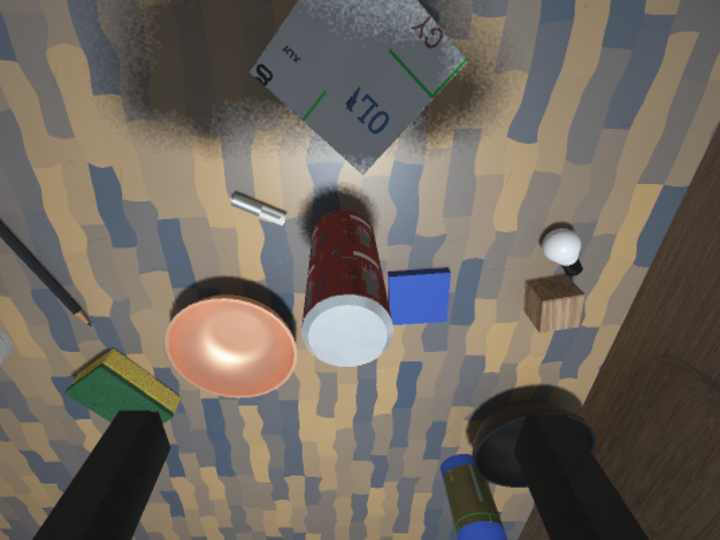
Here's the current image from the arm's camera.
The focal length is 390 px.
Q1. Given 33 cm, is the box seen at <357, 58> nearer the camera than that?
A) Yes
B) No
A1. A)

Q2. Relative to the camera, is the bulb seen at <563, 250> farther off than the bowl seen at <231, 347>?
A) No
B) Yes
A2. A)

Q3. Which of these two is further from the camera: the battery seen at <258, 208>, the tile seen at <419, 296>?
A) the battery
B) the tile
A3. B)

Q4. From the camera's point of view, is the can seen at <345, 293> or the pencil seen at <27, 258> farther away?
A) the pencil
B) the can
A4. A)

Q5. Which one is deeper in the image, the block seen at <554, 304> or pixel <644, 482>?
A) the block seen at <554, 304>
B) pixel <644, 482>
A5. B)

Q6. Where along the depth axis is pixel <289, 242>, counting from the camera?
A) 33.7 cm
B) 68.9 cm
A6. A)

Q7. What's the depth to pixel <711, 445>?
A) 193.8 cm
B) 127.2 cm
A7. B)

